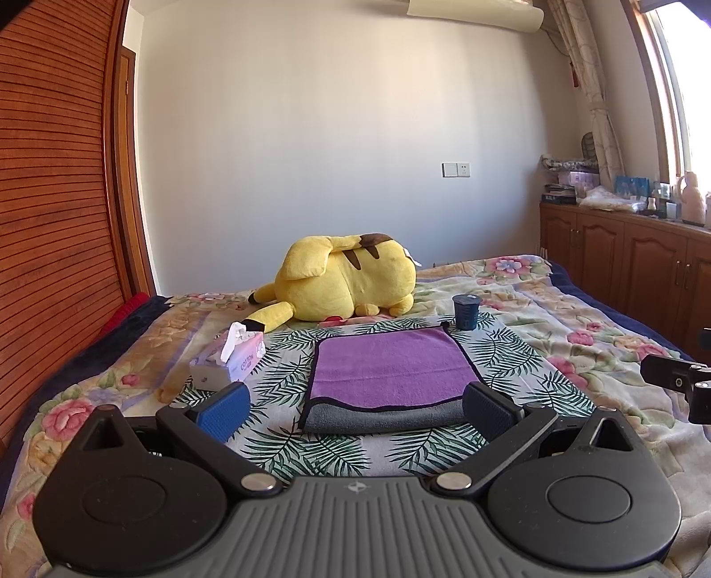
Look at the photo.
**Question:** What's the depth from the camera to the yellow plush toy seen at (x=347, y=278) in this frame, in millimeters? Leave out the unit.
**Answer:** 869

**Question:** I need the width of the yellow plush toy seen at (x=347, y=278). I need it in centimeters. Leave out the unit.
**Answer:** 21.2

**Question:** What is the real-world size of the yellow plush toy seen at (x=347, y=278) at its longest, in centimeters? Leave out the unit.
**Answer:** 38.2

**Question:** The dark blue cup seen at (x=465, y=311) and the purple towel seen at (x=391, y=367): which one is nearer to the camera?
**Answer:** purple towel

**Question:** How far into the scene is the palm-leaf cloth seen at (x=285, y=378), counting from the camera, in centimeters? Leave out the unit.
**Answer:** 57.1

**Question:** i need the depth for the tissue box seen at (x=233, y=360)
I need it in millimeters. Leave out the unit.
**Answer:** 536

